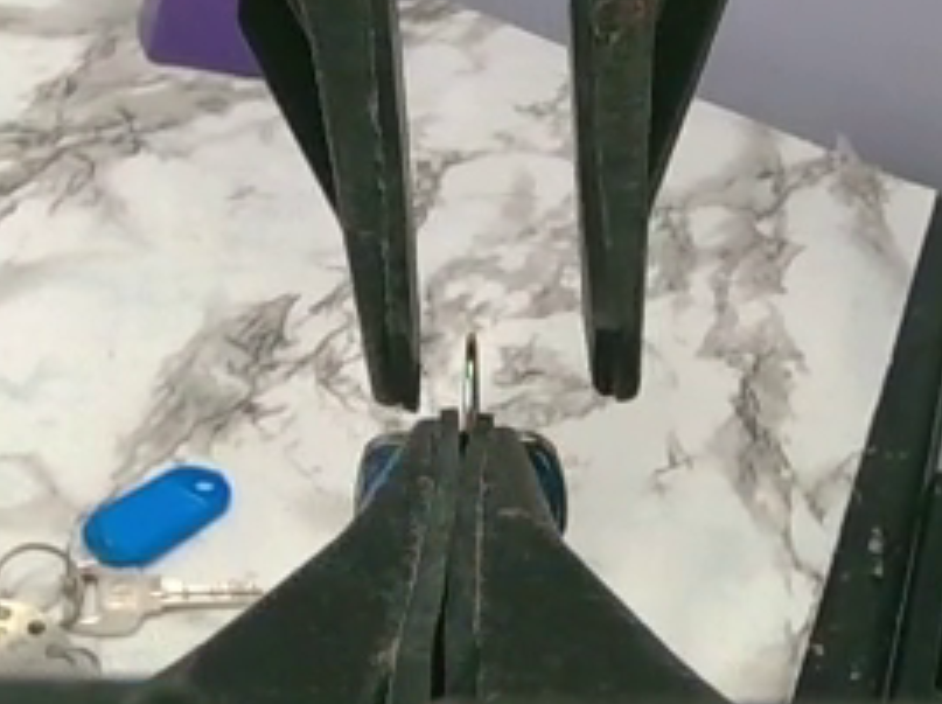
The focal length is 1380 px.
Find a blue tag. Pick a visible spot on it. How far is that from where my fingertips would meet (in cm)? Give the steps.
Where the fingertips would meet: pixel (465, 463), depth ≈ 14.9 cm
Blue tag: pixel (138, 527), depth ≈ 38.0 cm
Ahead = object depth − fingertip depth = 38.0 − 14.9 = 23.1 cm
Right of the fingertips ≈ -10.1 cm
Down from the fingertips ≈ 4.7 cm
Total distance = √(ahead² + right² + down²) = √(23.1² + (-10.1)² + 4.7²) = 25.6 cm
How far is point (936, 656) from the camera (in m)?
0.418
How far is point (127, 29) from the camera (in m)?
0.629
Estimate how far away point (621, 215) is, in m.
0.149
